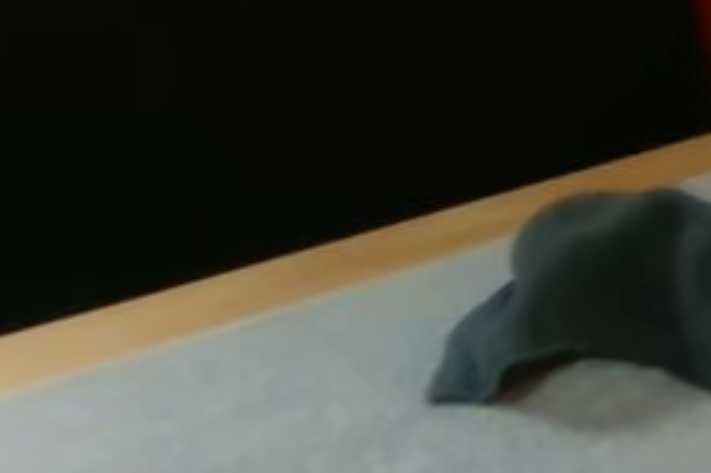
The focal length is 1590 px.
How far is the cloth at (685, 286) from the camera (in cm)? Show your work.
Actual size ≈ 8.6 cm
Opposite edges: (680, 376), (691, 196)
Size in pixels = √((691 − 680)² + (376 − 196)²) = 180 px
Distance = focal length × actual size ÷ size in pixels = 1590 × 8.6 ÷ 180 = 76.0 cm
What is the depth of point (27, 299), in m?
1.05
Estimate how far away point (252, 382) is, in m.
0.74
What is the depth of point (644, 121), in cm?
125.8
